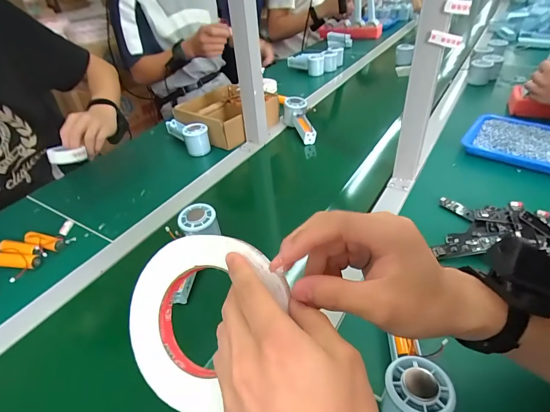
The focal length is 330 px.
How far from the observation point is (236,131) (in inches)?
30.15

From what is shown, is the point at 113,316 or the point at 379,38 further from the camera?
the point at 379,38

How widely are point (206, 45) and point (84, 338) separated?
901 mm

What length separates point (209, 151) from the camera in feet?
2.52

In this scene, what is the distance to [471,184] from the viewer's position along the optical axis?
67.4cm

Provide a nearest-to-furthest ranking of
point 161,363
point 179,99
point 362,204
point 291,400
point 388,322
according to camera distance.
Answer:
point 291,400, point 388,322, point 161,363, point 179,99, point 362,204

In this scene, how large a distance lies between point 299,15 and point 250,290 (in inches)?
64.11

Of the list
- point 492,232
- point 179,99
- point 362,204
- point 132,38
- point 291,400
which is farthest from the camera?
point 362,204

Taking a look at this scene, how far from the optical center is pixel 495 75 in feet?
3.27

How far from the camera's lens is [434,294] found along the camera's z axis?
0.708 ft

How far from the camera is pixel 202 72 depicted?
1135 millimetres

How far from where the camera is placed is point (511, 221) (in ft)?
1.63

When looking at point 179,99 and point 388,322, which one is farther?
point 179,99

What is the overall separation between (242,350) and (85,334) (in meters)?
1.01

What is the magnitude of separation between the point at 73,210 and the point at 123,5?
616 mm

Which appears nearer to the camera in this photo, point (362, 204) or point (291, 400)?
point (291, 400)

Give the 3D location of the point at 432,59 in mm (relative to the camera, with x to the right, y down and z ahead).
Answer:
(238, -222, 504)

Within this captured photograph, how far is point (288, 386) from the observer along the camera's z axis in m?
0.17

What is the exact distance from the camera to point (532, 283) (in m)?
0.23

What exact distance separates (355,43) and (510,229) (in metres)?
1.20

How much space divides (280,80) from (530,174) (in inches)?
29.44

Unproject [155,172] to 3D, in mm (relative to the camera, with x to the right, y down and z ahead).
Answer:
(-277, -77, 774)

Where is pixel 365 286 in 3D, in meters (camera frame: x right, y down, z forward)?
(0.059, 0.053, 0.218)
